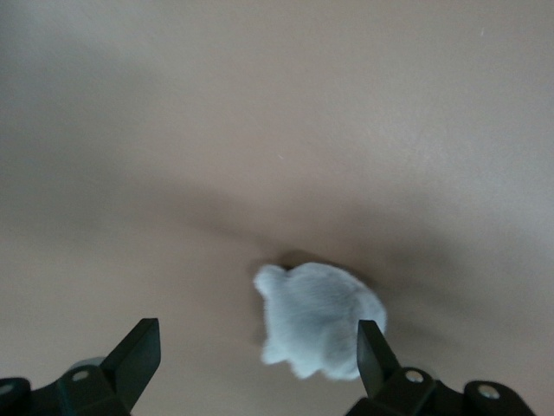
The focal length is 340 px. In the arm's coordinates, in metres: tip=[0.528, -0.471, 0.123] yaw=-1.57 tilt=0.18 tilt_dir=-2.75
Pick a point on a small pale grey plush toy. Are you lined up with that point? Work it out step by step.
Small pale grey plush toy: at (316, 302)
Going straight down, the gripper lands at: (257, 247)
Error right in the image ≈ 0.045 m
Error up in the image ≈ -0.036 m
Image right, in the arm's axes = (cos(yaw), sin(yaw)) = (cos(-1.57), sin(-1.57)) = (0.001, -1.000)
Image up, in the arm's axes = (-sin(yaw), cos(yaw)) = (1.000, 0.001)
Move = error right * image right + error up * image up = 0.045 * (0.001, -1.000) + (-0.036) * (1.000, 0.001) = (-0.036, -0.045) m
New position = tip + move = (0.528, -0.471) + (-0.036, -0.045) = (0.492, -0.516) m
Length of the move = sqrt((-0.036)^2 + (-0.045)^2) = 0.058 m
Lined up (within 0.02 m)? 0.058 >= 0.02, so no
